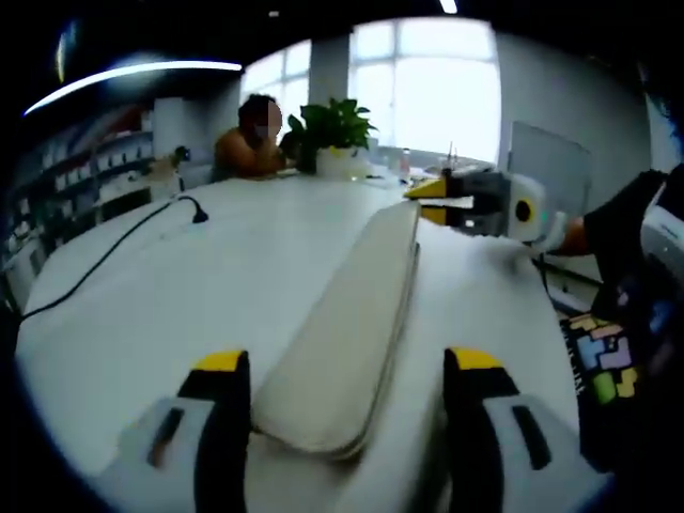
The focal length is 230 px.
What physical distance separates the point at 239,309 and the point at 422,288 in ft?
0.569

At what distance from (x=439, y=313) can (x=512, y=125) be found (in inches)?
81.60

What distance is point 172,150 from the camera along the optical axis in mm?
3057

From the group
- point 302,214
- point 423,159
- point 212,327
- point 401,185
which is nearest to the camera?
point 212,327

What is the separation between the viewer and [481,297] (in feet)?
0.648

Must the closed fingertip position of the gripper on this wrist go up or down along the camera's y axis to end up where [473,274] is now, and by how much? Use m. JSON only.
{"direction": "up", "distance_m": 0.026}

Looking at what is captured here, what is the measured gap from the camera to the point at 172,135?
294.3 cm

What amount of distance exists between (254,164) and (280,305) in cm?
97.1

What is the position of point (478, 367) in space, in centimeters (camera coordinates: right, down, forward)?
(6.1, 5.3, 8.2)

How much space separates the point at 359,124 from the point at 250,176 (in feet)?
1.881

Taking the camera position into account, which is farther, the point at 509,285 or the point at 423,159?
the point at 423,159

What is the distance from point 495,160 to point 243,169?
2.174 meters

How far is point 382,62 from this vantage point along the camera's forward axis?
1860mm

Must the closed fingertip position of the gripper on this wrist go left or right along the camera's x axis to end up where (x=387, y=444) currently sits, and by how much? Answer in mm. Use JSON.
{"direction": "right", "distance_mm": 23}

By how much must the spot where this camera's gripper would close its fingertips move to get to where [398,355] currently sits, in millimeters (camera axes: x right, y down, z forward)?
(37, 19, 16)

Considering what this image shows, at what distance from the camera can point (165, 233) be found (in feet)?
1.080

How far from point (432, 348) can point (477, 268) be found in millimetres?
156

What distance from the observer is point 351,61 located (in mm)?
1995

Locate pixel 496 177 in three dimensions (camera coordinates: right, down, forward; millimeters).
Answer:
(171, -88, 206)

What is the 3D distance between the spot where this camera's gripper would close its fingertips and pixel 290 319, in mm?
64

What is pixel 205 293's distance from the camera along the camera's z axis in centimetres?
18.9

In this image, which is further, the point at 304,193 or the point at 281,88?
the point at 281,88

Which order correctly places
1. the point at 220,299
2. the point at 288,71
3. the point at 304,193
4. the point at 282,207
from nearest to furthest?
the point at 220,299
the point at 282,207
the point at 304,193
the point at 288,71

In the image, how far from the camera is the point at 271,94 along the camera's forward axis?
2.723 m

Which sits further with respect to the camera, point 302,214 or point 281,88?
point 281,88

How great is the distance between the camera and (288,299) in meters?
0.192

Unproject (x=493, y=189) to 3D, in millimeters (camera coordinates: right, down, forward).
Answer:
(167, -74, 211)
